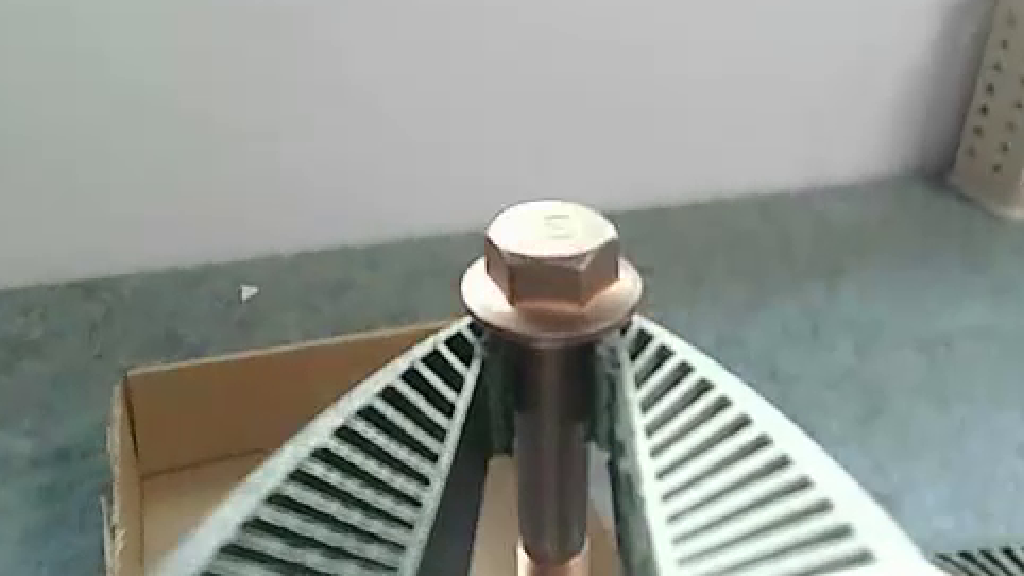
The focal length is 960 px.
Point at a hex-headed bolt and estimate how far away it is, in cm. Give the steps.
Pixel: (551, 251)
Endpoints: (485, 255), (619, 255)
Span in the image = 619 - 485 = 134 px
Actual span ≈ 1.7 cm
Depth = focal length × actual span / span in the image = 960 × 1.7 / 134 = 12.2 cm
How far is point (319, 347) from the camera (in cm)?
38.7
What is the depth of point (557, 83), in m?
0.55
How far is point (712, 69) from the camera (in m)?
0.59
